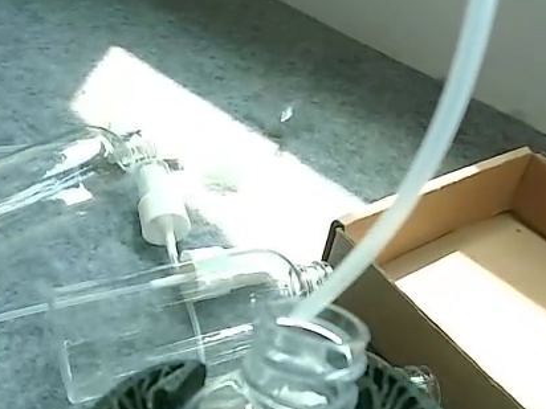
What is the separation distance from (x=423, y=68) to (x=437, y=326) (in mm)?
327

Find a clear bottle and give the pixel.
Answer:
(301, 368)

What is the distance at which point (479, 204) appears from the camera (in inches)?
12.92

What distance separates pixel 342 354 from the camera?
103mm

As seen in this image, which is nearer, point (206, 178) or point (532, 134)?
point (206, 178)

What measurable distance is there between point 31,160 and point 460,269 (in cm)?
23.5

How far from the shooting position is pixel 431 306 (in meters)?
0.282

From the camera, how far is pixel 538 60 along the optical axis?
434 mm

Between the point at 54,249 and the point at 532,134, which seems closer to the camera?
the point at 54,249

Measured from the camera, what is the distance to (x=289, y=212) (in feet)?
1.069

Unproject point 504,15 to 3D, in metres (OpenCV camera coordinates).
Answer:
(0.167, -0.137, 0.440)

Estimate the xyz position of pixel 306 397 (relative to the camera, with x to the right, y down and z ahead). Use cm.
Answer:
(0.6, 3.4, 10.2)

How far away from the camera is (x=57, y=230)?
0.289 metres

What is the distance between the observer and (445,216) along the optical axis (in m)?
0.312

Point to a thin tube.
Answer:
(460,78)

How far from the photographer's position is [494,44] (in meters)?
0.452

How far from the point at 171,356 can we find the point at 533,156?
228 mm

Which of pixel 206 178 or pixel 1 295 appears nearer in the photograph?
pixel 1 295

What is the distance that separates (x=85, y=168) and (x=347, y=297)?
0.163m
